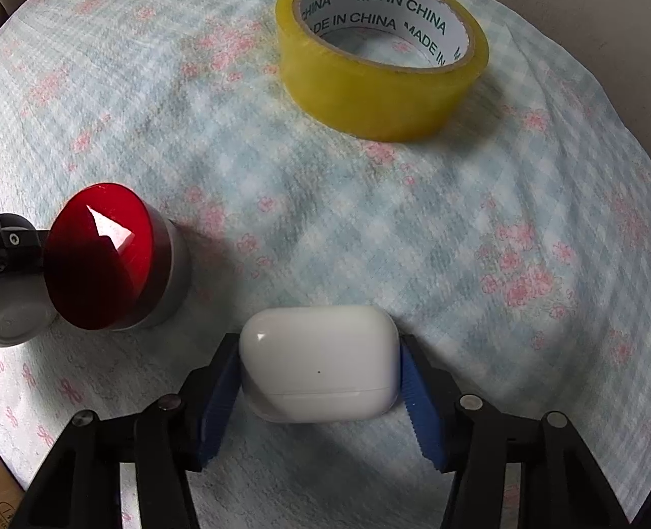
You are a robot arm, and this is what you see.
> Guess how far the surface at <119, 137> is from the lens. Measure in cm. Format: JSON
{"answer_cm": 12.7}
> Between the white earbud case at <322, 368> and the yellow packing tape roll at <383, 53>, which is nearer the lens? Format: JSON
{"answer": "white earbud case"}
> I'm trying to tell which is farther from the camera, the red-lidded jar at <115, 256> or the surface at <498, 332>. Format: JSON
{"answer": "surface at <498, 332>"}
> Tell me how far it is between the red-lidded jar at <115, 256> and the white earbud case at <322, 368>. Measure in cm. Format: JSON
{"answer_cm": 8.0}
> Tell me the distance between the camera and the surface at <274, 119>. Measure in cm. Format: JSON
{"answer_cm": 12.9}
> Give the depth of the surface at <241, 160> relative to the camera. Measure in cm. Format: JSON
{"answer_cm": 12.7}
